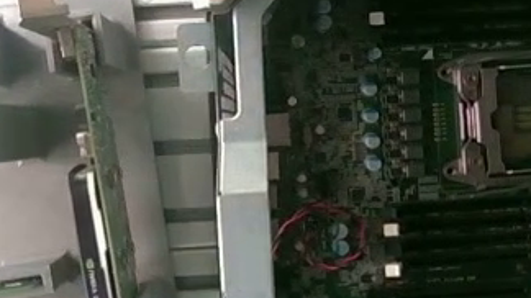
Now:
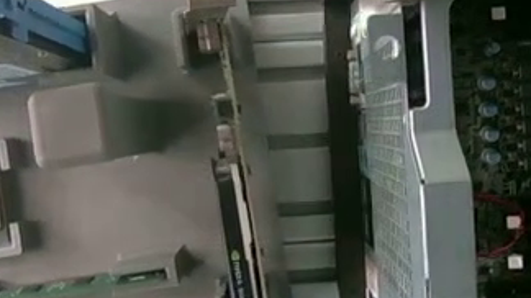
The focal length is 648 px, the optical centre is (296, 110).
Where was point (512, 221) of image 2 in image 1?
[389, 229]
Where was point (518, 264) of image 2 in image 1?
[395, 272]
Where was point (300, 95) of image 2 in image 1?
[192, 100]
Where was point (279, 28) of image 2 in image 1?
[167, 33]
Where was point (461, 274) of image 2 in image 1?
[258, 287]
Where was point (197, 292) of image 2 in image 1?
out of view
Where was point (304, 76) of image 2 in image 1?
hidden
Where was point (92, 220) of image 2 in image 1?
out of view
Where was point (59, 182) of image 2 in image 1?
out of view
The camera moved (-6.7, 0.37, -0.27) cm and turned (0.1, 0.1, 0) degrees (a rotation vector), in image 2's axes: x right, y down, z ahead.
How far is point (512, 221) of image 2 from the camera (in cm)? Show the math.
Match in image 1: (389, 229)
Lens distortion: small
With the camera's turn undone = (389, 229) rotated by (-0.1, -0.1, 0) degrees = (388, 230)
Parallax in x = 388 - 512 = -124 px
Pixels from centre = 388 - 296 = 92 px
Depth = (focal length * move right - pixels from centre * move ahead) / parallax = (648 * (-6.7) - 92 * (-0.27)) / (-124) = (-4341.6 - (-24.84)) / (-124) = -4316.76 / (-124) = 34.8 cm
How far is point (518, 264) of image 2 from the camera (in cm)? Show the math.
Match in image 1: (395, 272)
Lens distortion: small
With the camera's turn undone = (395, 272) rotated by (-0.1, -0.1, 0) degrees = (394, 273)
Parallax in x = 394 - 518 = -124 px
Pixels from centre = 394 - 296 = 98 px
Depth = (focal length * move right - pixels from centre * move ahead) / parallax = (648 * (-6.7) - 98 * (-0.27)) / (-124) = (-4341.6 - (-26.46)) / (-124) = -4315.14 / (-124) = 34.8 cm
